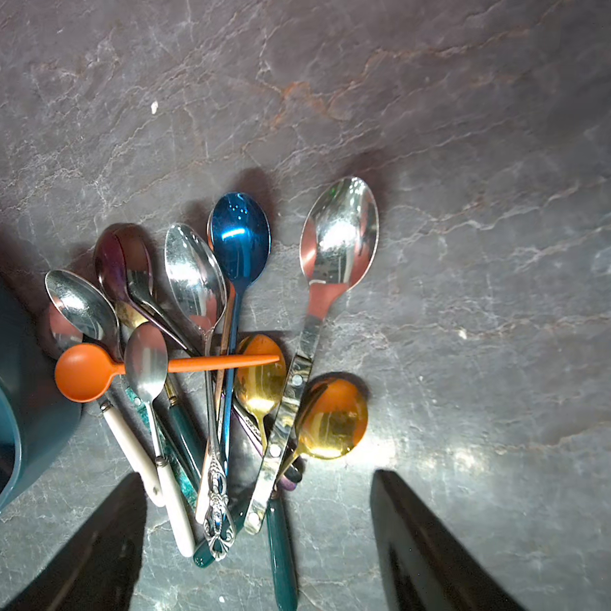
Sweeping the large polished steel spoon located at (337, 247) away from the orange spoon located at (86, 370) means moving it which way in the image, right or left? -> right
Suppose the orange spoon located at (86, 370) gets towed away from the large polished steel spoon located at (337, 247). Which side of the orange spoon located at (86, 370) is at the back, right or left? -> right
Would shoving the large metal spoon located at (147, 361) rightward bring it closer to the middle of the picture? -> yes
